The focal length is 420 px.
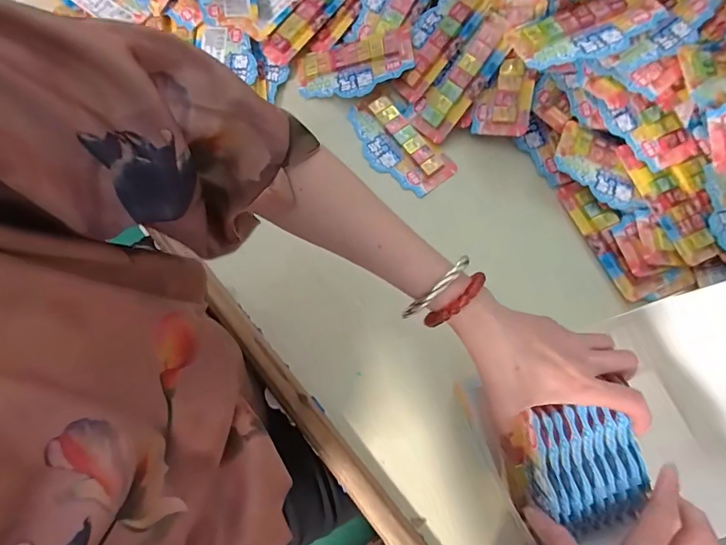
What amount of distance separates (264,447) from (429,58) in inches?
17.65

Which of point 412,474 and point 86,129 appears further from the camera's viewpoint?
point 412,474

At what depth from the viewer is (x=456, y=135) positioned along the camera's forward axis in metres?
0.506

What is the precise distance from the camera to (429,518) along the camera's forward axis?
421mm

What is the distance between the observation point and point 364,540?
3.155 feet

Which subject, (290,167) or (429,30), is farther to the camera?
(429,30)

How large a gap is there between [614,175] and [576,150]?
0.161ft

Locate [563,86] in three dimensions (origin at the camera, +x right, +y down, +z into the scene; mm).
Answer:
(233, -216, 493)

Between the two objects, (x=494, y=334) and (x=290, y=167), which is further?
(x=494, y=334)

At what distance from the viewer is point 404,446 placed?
0.446 metres

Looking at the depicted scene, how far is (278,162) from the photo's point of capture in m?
0.247

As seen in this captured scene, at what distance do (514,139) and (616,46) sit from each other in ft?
0.420

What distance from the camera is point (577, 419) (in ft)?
1.052

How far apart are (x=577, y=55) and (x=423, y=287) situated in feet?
1.002

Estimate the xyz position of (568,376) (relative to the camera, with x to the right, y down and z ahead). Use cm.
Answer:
(14.3, 7.3, 29.6)

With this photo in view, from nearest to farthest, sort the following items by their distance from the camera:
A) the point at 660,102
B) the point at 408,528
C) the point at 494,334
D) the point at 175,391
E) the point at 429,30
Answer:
1. the point at 175,391
2. the point at 494,334
3. the point at 408,528
4. the point at 660,102
5. the point at 429,30

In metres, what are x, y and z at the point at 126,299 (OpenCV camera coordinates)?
(-0.128, 0.015, 0.229)

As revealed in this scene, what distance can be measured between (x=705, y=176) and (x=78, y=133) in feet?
1.813

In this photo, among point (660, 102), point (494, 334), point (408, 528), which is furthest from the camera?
point (660, 102)

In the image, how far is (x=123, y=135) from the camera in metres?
0.193

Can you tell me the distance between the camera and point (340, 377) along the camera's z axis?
0.502 metres

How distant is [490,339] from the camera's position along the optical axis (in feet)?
0.969

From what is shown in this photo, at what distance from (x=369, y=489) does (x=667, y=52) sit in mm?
526
